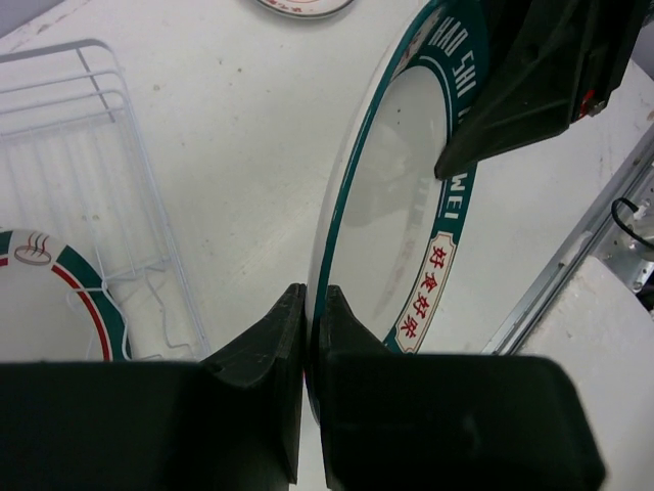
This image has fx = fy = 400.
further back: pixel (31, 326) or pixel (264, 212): Pixel (264, 212).
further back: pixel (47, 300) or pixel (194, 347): Pixel (194, 347).
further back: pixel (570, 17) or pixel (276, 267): Pixel (276, 267).
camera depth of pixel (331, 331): 9.8 cm.
